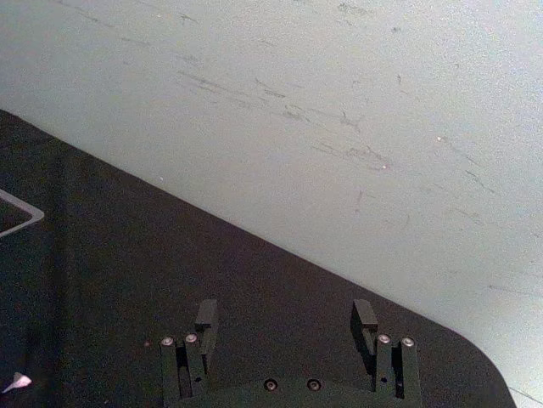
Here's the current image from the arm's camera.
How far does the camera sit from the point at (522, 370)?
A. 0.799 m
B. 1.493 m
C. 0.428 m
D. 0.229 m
C
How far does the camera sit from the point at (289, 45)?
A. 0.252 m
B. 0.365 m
B
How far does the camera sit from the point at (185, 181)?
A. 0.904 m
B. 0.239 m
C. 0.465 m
C
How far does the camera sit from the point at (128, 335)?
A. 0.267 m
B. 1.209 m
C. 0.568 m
A
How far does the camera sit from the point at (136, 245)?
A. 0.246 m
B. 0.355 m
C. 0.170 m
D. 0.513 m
B
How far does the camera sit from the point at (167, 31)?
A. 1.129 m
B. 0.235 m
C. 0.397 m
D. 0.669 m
C
